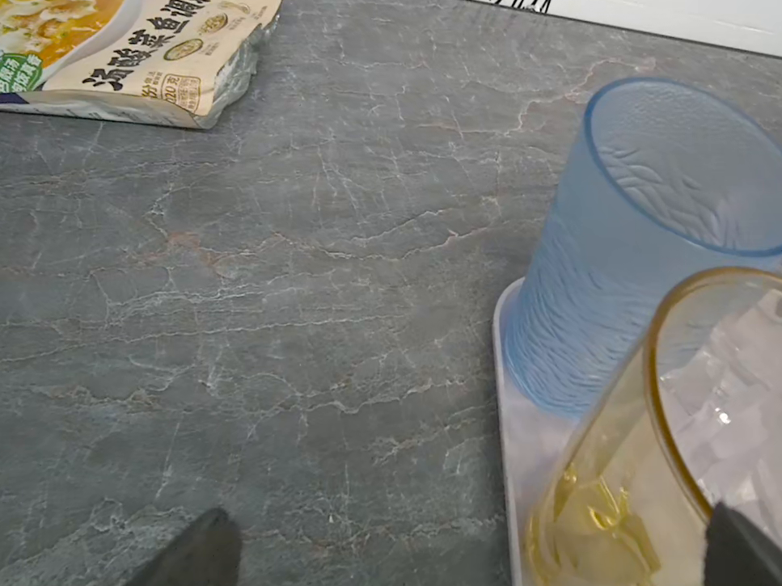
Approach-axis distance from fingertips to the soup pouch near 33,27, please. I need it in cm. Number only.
28.1
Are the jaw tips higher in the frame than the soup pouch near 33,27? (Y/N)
N.
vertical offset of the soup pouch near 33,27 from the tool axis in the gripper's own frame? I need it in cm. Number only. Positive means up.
3.7
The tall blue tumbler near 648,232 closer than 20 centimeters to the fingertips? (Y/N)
Y.
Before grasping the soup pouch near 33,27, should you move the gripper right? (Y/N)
N.
